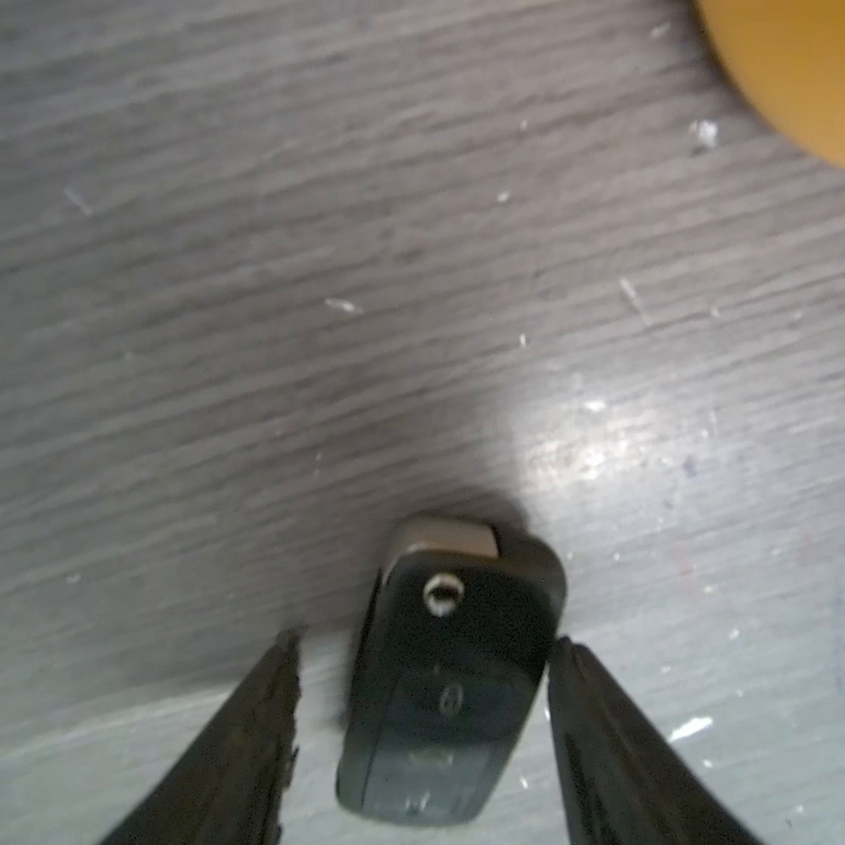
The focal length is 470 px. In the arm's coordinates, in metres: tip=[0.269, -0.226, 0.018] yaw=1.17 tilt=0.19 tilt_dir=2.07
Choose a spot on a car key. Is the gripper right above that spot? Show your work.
Car key: pixel (451, 681)
Spot straight below the gripper: (417, 675)
Offset right in the picture ≈ 0.005 m
Offset up in the picture ≈ 0.011 m
Picture right, in the arm's axes = (cos(yaw), sin(yaw)) = (cos(1.17), sin(1.17)) = (0.390, 0.921)
Picture up, in the arm's axes = (-sin(yaw), cos(yaw)) = (-0.921, 0.390)
Move = offset right · picture right + offset up · picture up = 0.005 · (0.390, 0.921) + 0.011 · (-0.921, 0.390) = (-0.008, 0.009) m
New position = tip + move = (0.269, -0.226) + (-0.008, 0.009) = (0.261, -0.217) m
Distance to move = √((-0.008)² + 0.009²) = 0.012 m
Lined up (within 0.02 m)? 0.012 < 0.02, so yes
